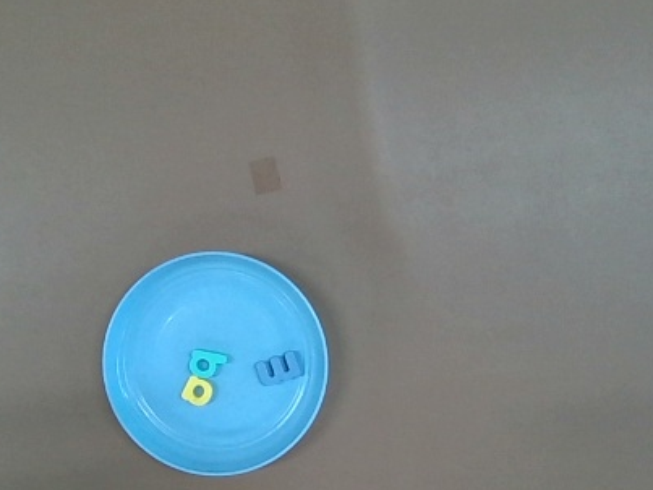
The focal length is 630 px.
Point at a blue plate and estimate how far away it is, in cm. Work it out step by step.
Position in the image: (206, 414)
Endpoints: (102, 363), (328, 363)
Apparent size = 328 - 102 = 226 px
True size ≈ 19.7 cm
Depth = focal length * true size / apparent size = 630 * 19.7 / 226 = 54.9 cm
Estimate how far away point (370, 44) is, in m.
0.541
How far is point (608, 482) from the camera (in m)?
0.569
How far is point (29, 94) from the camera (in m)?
0.556
